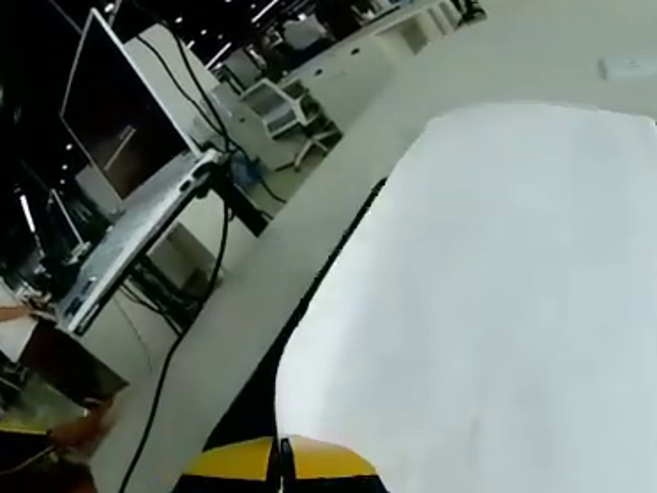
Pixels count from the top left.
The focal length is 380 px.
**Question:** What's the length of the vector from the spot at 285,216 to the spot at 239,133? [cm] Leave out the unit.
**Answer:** 325.1

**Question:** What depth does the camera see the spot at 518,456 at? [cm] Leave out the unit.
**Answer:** 12.4

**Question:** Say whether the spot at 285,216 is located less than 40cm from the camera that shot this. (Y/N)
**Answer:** N

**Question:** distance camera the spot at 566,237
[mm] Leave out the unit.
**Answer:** 168

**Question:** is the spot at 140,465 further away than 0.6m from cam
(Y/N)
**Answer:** N

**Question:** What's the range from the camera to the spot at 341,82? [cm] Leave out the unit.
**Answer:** 254.5

